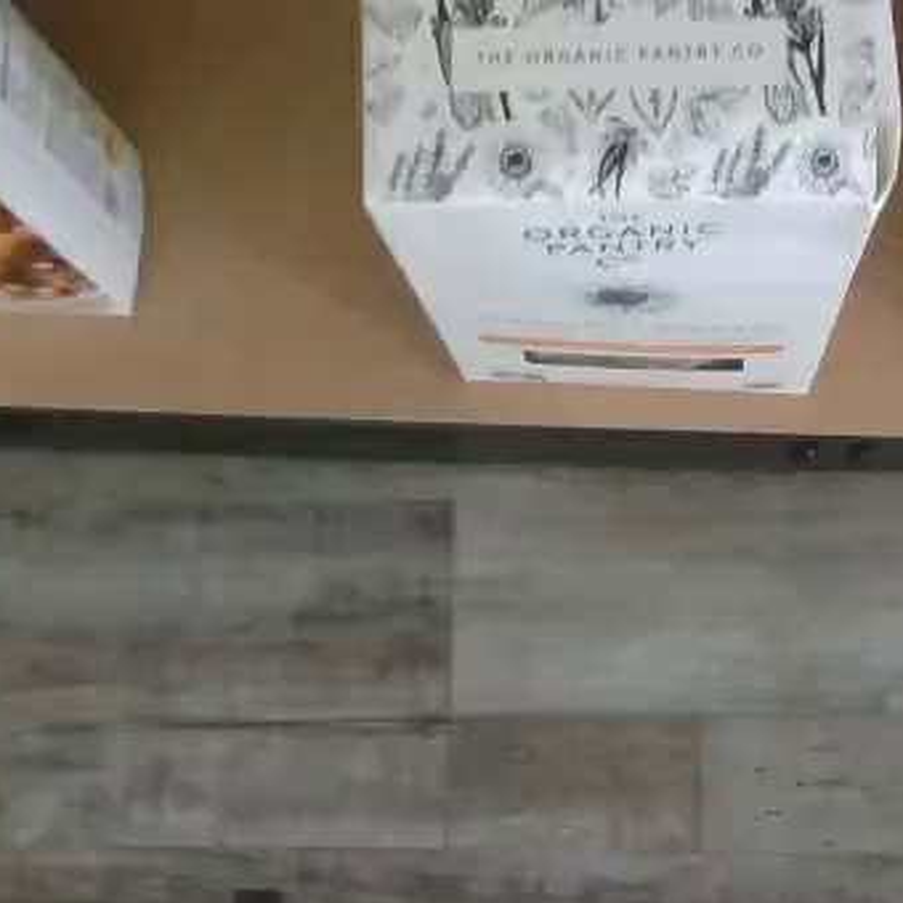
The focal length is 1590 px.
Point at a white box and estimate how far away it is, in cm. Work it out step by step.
Location: (628, 184)
Opposite edges: (365, 197), (885, 197)
Size in pixels = 885 − 365 = 520 px
True size ≈ 12.1 cm
Depth = focal length × true size / size in pixels = 1590 × 12.1 / 520 = 37.0 cm
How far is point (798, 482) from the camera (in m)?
0.63
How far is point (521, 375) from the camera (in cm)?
53.9
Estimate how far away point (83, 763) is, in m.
0.62
